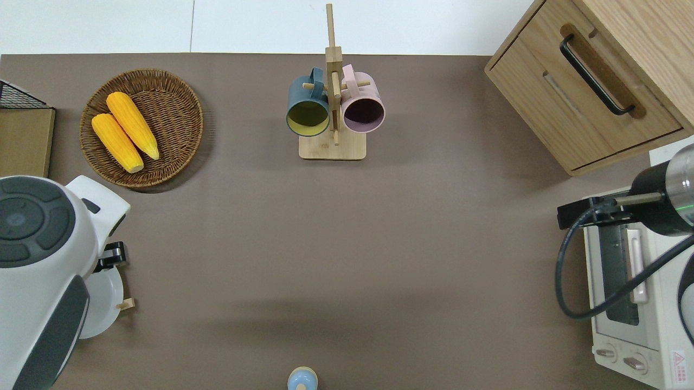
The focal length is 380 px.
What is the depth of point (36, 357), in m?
0.274
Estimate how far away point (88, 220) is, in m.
0.305
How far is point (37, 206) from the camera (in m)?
0.272
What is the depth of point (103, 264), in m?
0.523
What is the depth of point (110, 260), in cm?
50.3
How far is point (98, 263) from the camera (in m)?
0.515
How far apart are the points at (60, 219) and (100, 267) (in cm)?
28.2
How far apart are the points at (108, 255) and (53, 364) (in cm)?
23.0
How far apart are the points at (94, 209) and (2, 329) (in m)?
0.175
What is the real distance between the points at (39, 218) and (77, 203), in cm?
3.1
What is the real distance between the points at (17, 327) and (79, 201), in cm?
9.7
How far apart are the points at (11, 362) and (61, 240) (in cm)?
9.0
